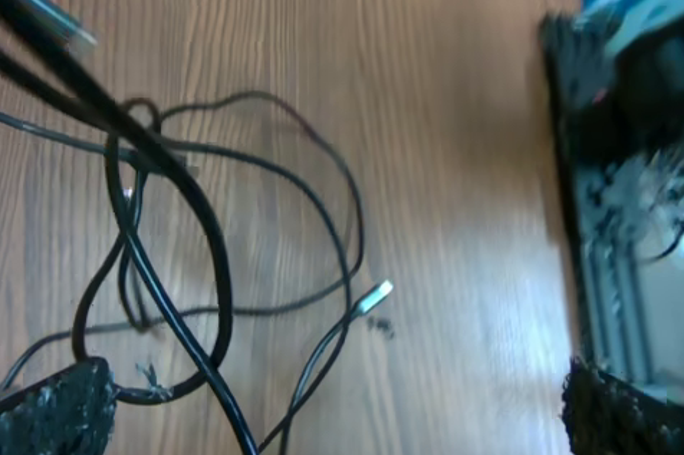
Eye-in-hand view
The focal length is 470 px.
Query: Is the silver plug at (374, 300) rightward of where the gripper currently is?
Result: Yes
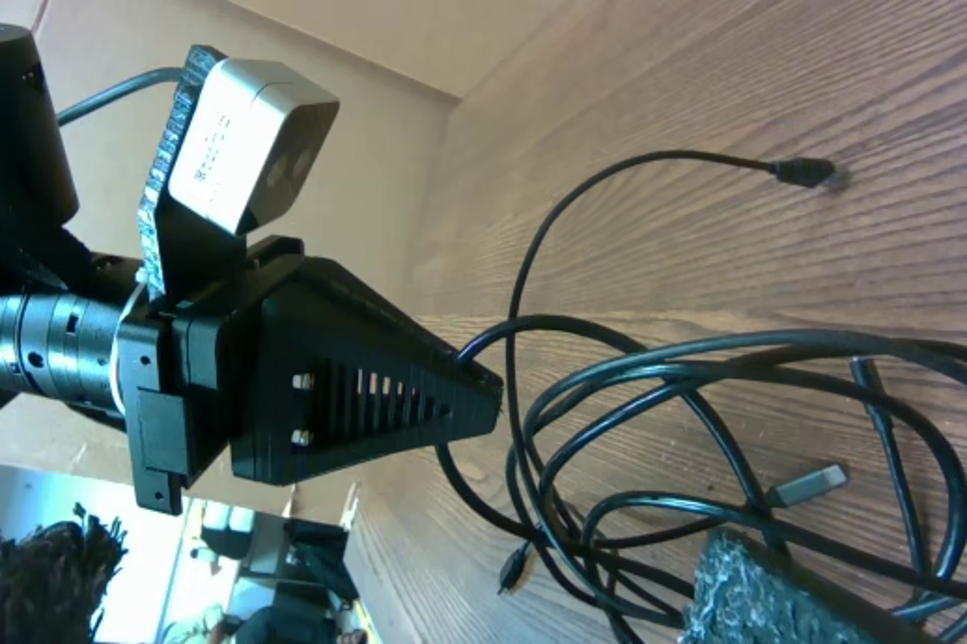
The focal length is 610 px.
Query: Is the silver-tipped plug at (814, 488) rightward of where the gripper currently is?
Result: Yes
